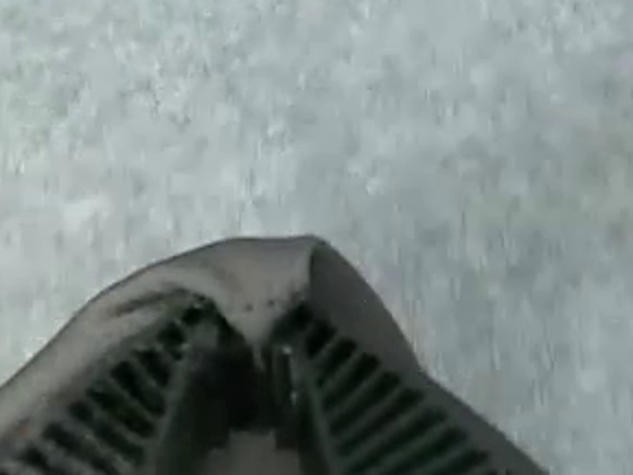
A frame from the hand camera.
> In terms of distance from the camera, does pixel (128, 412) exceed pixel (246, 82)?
no
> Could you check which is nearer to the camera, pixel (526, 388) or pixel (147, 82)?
pixel (526, 388)
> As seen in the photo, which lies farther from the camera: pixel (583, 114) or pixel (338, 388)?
pixel (583, 114)
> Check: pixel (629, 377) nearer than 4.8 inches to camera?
no
